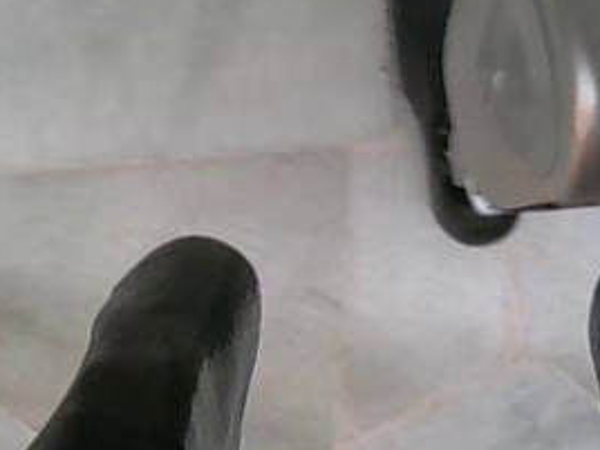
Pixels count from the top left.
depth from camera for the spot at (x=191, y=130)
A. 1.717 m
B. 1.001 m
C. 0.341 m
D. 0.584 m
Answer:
D. 0.584 m
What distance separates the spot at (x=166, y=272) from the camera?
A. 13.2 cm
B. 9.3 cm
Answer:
B. 9.3 cm
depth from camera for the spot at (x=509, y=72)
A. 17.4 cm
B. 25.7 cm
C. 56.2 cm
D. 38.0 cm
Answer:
B. 25.7 cm
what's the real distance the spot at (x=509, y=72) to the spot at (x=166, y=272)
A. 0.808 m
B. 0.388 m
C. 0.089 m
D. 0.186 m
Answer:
D. 0.186 m
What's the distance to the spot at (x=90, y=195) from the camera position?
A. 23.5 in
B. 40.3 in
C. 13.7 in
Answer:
A. 23.5 in
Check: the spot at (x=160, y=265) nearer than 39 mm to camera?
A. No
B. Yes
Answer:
A. No
